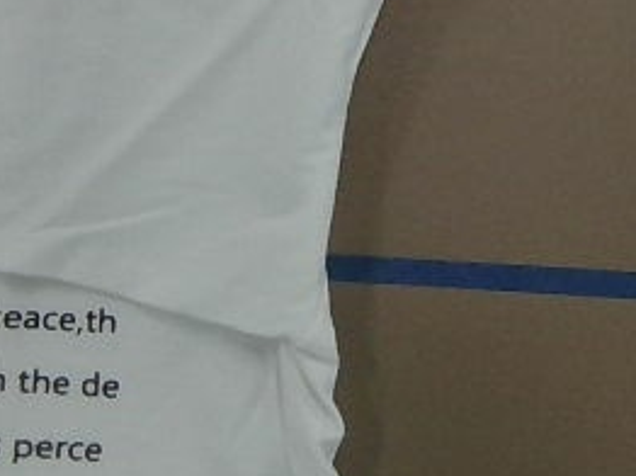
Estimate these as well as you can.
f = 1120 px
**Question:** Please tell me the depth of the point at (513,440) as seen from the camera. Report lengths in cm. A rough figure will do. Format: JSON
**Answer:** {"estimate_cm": 40}

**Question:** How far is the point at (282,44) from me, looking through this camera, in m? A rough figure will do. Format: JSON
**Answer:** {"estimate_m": 0.41}

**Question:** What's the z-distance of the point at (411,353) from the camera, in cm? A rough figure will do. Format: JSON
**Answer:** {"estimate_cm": 41}

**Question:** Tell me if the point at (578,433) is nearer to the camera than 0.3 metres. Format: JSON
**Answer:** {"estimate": false}

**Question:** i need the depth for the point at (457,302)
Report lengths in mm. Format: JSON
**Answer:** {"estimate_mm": 407}

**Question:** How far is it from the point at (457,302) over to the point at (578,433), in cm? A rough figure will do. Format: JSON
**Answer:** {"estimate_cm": 6}

